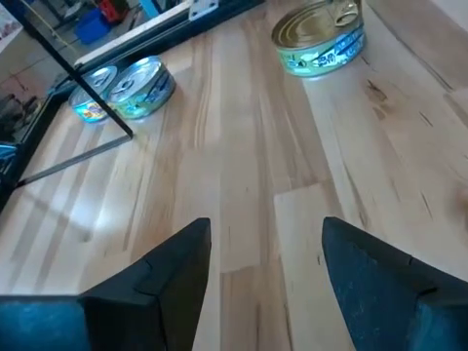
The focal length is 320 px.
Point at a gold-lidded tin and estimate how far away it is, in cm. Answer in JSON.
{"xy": [314, 52], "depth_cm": 28.0}
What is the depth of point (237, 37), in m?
0.42
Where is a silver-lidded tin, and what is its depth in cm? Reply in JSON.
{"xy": [99, 78], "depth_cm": 46.3}
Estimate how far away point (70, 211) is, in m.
0.34
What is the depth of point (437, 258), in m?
0.16
